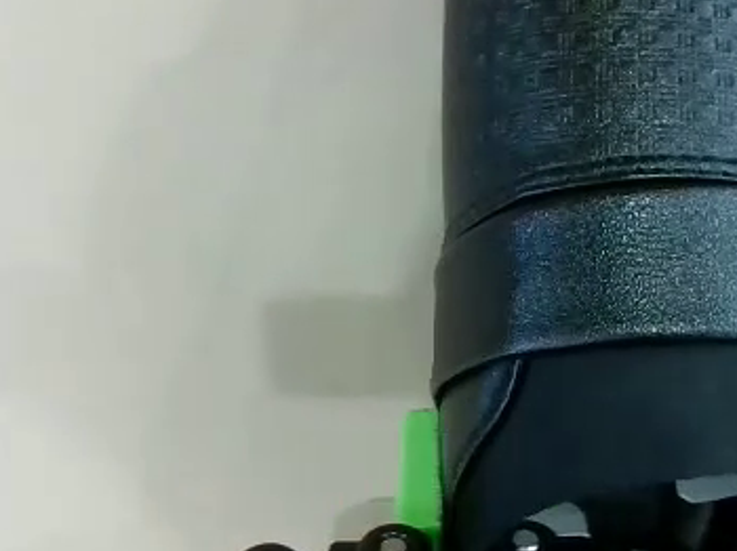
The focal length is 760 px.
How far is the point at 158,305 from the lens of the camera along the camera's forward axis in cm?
19.3

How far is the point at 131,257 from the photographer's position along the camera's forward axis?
0.618 ft

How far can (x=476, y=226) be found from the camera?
109mm

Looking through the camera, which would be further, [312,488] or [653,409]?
[312,488]

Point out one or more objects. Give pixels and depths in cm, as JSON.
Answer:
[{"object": "table", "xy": [93, 41], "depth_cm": 16.9}]

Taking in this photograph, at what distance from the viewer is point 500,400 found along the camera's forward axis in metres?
0.100

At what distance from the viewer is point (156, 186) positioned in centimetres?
18.1

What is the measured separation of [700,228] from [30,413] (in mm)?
188

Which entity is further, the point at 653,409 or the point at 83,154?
the point at 83,154

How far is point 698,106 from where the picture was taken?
98mm

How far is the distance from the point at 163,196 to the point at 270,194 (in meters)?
0.027

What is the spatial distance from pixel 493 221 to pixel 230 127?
0.089 meters

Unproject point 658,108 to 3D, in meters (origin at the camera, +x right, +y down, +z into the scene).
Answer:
(0.040, -0.023, 0.100)

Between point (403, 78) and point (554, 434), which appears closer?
point (554, 434)

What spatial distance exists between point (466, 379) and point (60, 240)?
0.126 meters

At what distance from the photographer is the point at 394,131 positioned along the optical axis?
0.569ft

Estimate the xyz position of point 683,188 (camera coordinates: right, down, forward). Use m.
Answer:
(0.042, -0.012, 0.096)

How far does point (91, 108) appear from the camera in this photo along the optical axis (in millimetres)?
175
